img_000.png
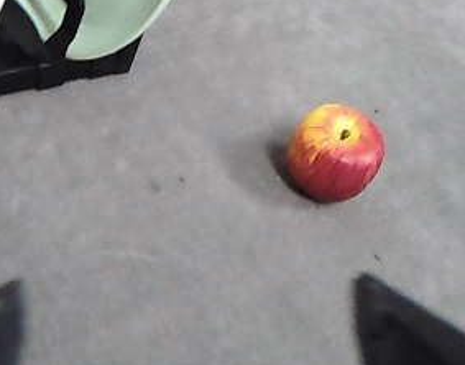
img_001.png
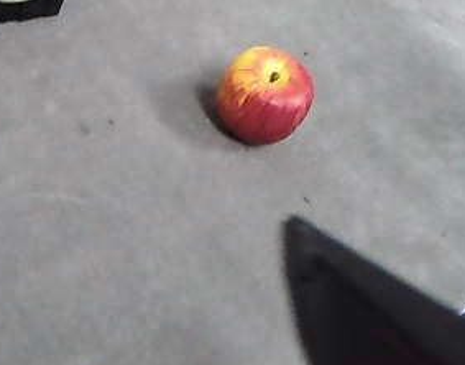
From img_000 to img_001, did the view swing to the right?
Yes
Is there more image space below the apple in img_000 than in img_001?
No
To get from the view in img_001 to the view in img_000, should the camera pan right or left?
Left
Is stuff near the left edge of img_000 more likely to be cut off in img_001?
Yes
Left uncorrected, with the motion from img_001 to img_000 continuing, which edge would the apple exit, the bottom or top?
Bottom
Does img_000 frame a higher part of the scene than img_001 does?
Yes
